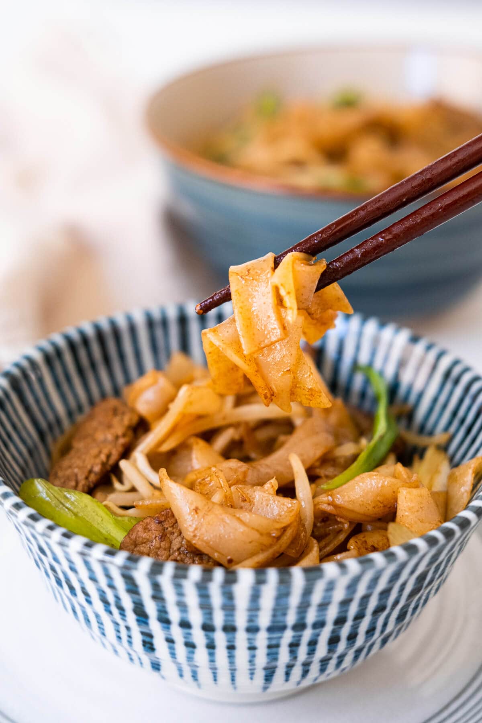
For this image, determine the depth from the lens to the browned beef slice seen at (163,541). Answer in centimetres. Around 28.3 cm
